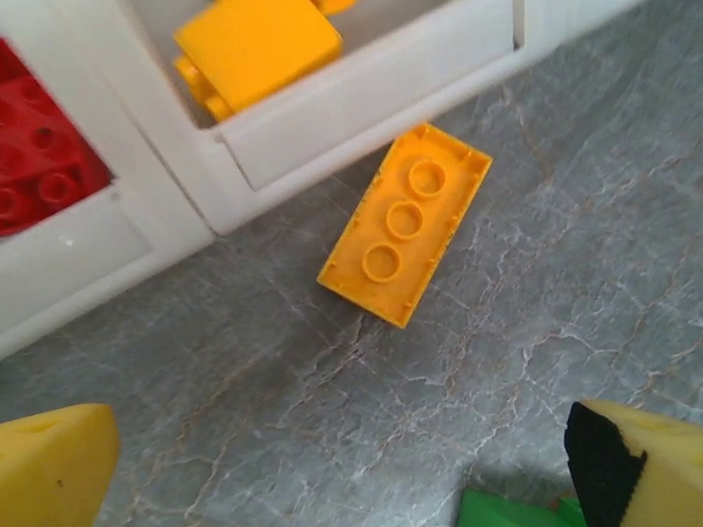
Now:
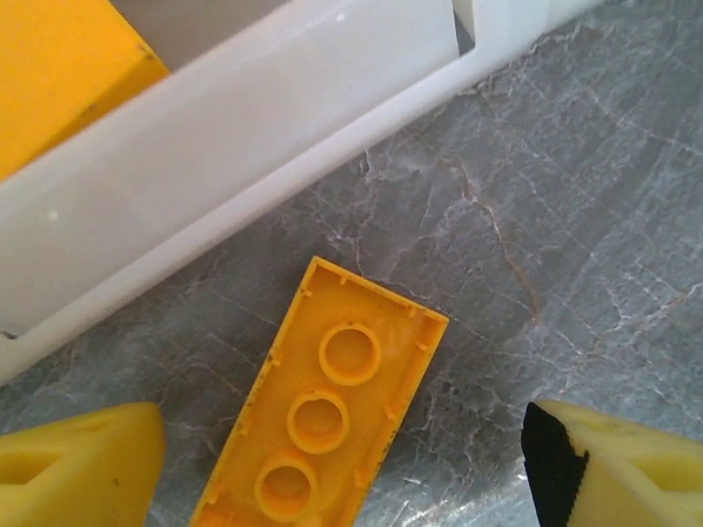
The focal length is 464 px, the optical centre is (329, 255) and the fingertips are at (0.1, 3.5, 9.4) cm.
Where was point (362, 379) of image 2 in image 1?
[435, 194]
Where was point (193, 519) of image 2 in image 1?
[321, 273]
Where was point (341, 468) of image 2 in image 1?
[418, 253]
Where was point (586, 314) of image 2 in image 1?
[580, 181]
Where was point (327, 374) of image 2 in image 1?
[413, 189]
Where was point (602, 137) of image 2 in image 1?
[592, 70]
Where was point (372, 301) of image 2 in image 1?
[442, 150]
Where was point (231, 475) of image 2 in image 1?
[347, 249]
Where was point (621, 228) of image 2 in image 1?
[604, 128]
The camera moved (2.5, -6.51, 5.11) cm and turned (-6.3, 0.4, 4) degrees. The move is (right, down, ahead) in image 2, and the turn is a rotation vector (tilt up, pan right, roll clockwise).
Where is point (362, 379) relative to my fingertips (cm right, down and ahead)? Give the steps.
Match in image 1: (435, 194)
Lens distortion: small
With the camera's turn undone = (435, 194) rotated by (6.3, -0.4, -4) degrees = (427, 134)
Disparity in y = 134 - 379 = -245 px
Pixels from centre = 134 - 255 = -121 px
Depth = (focal length * move down - pixels from centre * move ahead) / disparity = (464 * (-6.51) - (-121) * 5.11) / (-245) = (-3020.64 - (-618.31)) / (-245) = -2402.33 / (-245) = 9.8 cm
Right of the camera = (x - centre x) * depth / focal length = (362 - 329) * 9.8 / 464 = 0.7 cm
Down from the camera = (y - centre y) * depth / focal length = (379 - 255) * 9.8 / 464 = 2.6 cm
Offset = (right, down, depth) - fingertips = (0.7, 2.6, 9.8) - (0.1, 3.5, 9.4) = (0.6, -0.9, 0.4) cm
Would closing now pinch that exact spot? maybe
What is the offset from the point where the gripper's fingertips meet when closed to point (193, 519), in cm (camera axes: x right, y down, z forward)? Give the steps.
Match in image 1: (321, 273)
Lens distortion: small
With the camera's turn undone = (321, 273) rotated by (6.3, -0.4, -4) degrees = (317, 223)
Disparity in y = 223 - 519 = -296 px
Pixels from centre = 223 - 255 = -32 px
Depth = (focal length * move down - pixels from centre * move ahead) / disparity = (464 * (-6.51) - (-32) * 5.11) / (-296) = (-3020.64 - (-163.52)) / (-296) = -2857.12 / (-296) = 9.7 cm
Right of the camera = (x - centre x) * depth / focal length = (193 - 329) * 9.7 / 464 = -2.8 cm
Down from the camera = (y - centre y) * depth / focal length = (519 - 255) * 9.7 / 464 = 5.5 cm
Offset = (right, down, depth) - fingertips = (-2.8, 5.5, 9.7) - (0.1, 3.5, 9.4) = (-2.9, 2.0, 0.3) cm
Would closing now pinch that exact spot? no
